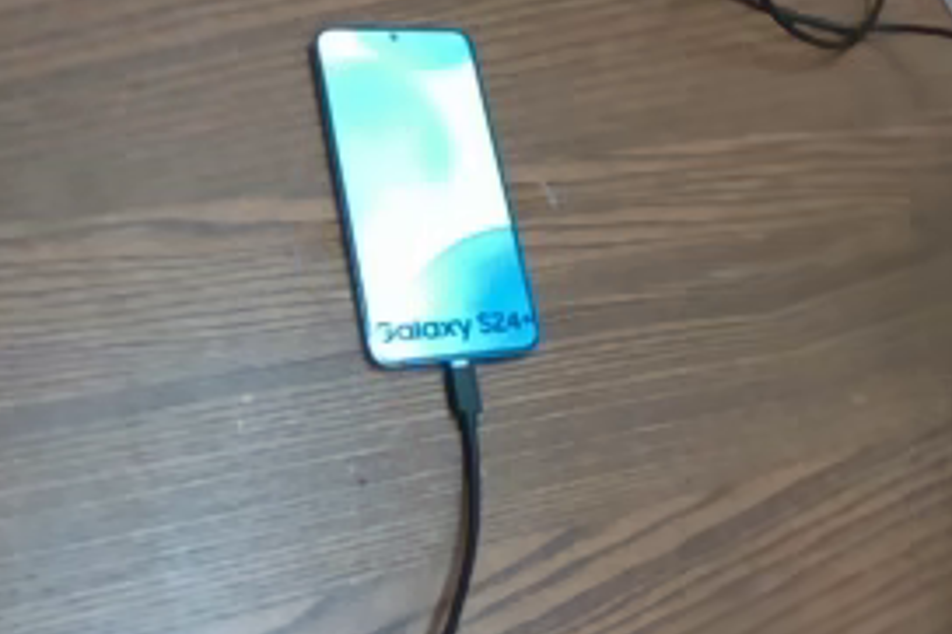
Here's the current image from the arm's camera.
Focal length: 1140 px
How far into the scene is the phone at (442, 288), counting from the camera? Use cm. Its depth is about 47.6 centimetres.
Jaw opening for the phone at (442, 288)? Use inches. About 2.9 inches across.
